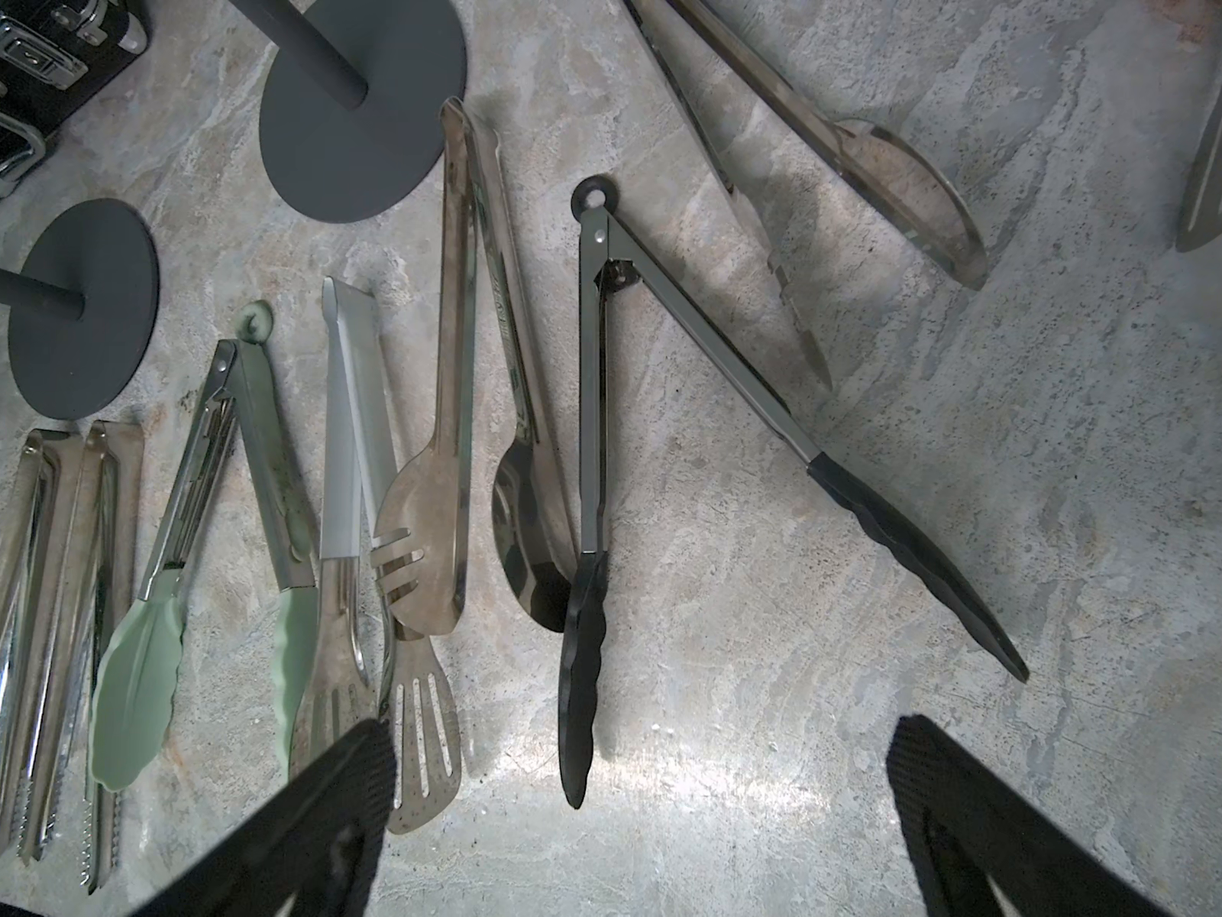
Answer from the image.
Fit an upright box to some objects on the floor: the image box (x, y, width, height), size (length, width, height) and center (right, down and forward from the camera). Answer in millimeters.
1. metal serving tongs: [558, 176, 470, 632], [243, 171, 29], [29, -15, 215] mm
2. metal serving tongs: [373, 99, 201, 536], [232, 84, 33], [-75, -43, 247] mm

